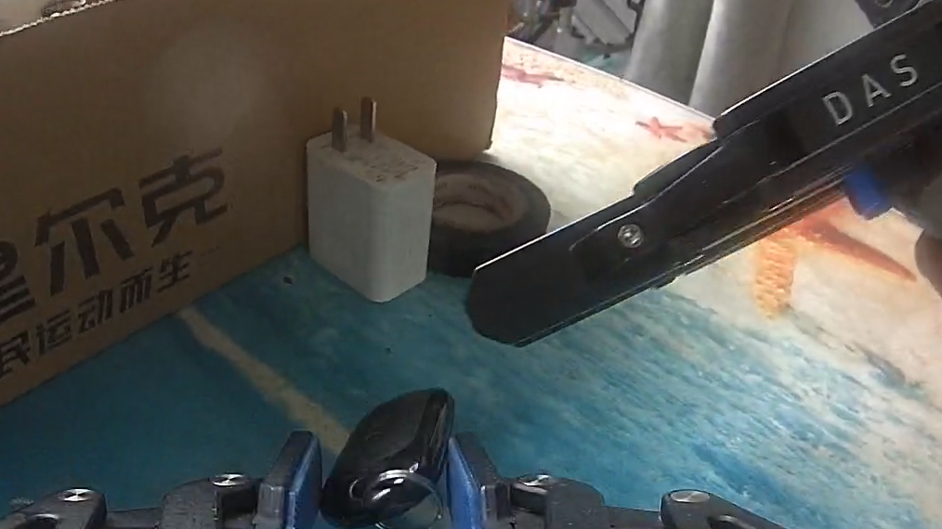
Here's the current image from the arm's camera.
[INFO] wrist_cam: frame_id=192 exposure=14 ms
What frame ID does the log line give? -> Frame ID 192
How far does the table at pixel column 709, row 400 lie from the point of view of this shot? -> The depth is 7.8 in.
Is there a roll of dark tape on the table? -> Yes, a roll of dark tape is lying on the table.
camera to the black tape roll at pixel column 486, row 219 distance pls -> Somewhere near 9.9 in.
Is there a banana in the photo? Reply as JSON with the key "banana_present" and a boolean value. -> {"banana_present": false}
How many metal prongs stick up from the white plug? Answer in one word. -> Two
